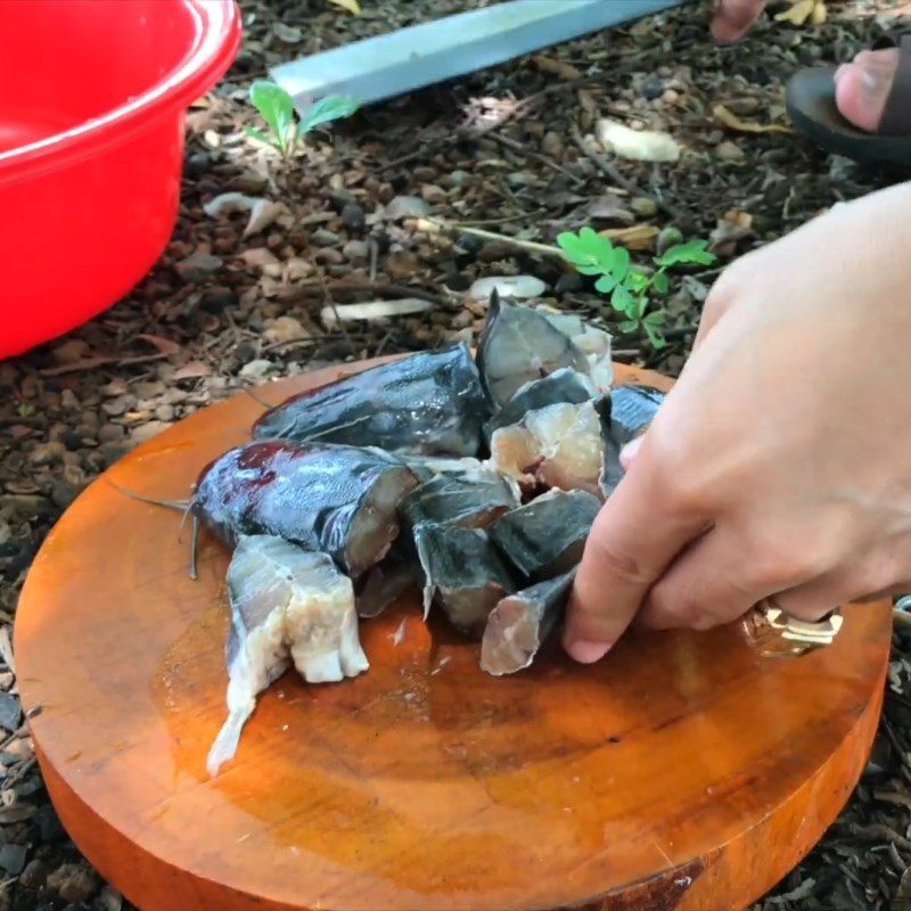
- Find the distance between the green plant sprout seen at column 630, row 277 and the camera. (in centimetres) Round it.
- 82 centimetres, roughly.
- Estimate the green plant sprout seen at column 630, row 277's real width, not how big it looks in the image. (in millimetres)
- I'd say 51 millimetres.
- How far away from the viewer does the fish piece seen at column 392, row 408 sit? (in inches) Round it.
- I'd say 26 inches.
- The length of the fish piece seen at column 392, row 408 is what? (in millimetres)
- Maybe 83 millimetres.
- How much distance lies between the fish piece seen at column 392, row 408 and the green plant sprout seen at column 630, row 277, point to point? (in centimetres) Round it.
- Somewhere around 20 centimetres.
